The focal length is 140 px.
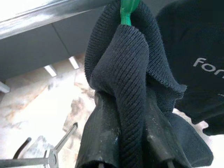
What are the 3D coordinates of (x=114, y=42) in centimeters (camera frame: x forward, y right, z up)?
(6.4, 0.1, 1.9)

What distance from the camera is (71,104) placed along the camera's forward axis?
93.1 centimetres

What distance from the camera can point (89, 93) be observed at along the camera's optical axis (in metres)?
0.959

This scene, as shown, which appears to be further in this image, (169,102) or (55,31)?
(55,31)

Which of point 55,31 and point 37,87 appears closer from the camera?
point 55,31

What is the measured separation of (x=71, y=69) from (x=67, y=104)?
30.0 cm

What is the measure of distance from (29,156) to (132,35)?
3.166 feet

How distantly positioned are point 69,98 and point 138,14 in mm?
948

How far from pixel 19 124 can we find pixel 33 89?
269 millimetres

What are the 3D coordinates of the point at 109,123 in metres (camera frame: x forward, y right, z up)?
(0.055, -0.001, -0.015)

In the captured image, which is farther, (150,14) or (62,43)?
(62,43)

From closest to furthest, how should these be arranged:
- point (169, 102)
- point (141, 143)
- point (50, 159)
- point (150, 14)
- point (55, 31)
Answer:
point (141, 143) → point (150, 14) → point (169, 102) → point (50, 159) → point (55, 31)

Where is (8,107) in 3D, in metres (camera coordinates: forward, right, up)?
(0.999, -0.741, -0.165)

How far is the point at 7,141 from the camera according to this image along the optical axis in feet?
2.817

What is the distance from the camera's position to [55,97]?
3.226 ft

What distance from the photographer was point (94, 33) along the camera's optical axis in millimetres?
85

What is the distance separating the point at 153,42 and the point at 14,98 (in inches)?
48.16

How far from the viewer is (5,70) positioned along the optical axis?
0.835 meters

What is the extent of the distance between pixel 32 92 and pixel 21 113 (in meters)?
0.169

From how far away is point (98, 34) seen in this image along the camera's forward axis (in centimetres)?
8.4

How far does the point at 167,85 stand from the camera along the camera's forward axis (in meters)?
0.088

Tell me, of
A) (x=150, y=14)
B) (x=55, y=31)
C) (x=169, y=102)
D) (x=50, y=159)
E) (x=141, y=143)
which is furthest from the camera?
(x=55, y=31)

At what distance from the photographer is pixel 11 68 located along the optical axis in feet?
2.751
